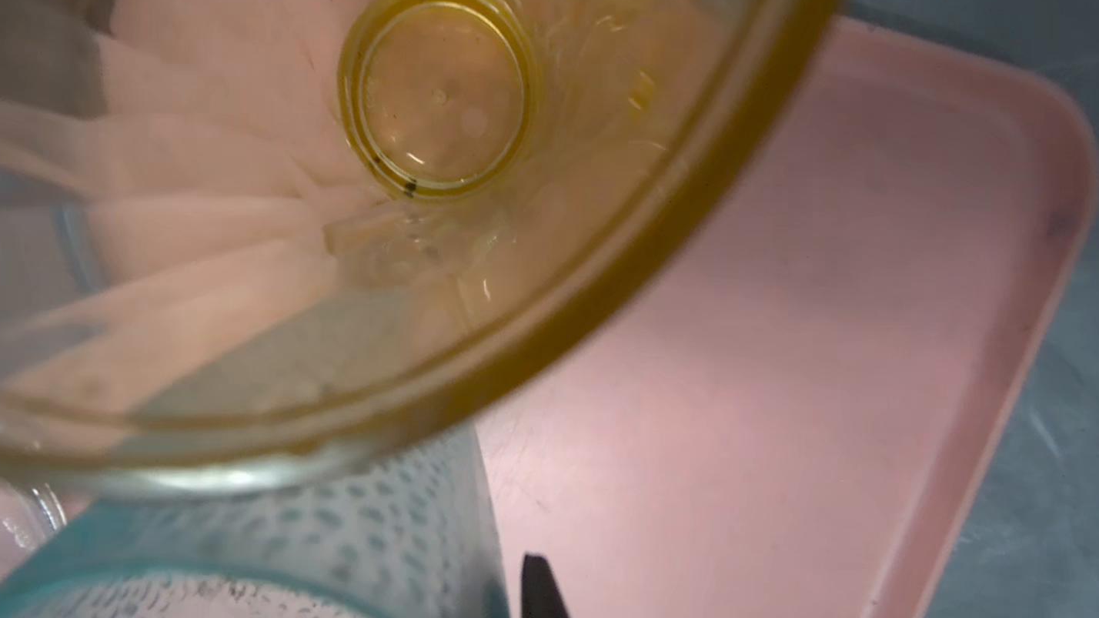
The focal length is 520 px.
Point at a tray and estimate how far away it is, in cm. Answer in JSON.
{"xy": [737, 469], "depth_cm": 18.3}
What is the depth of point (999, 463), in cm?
18.4
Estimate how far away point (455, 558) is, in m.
0.083
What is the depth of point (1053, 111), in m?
0.164
